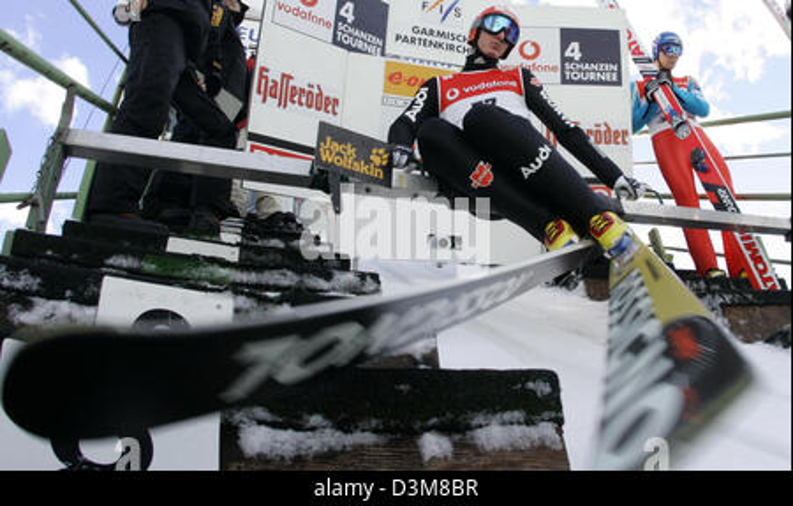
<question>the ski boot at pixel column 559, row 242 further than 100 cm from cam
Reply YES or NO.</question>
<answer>YES</answer>
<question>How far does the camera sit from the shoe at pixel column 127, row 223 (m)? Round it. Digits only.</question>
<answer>2.82</answer>
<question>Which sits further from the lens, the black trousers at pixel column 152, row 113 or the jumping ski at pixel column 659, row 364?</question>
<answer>black trousers</answer>
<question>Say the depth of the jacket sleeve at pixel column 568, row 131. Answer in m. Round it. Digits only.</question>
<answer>3.16</answer>
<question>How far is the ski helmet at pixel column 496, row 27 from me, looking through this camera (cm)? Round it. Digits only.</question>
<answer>334</answer>
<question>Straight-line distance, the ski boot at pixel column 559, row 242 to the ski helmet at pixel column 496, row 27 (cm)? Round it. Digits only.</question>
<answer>113</answer>
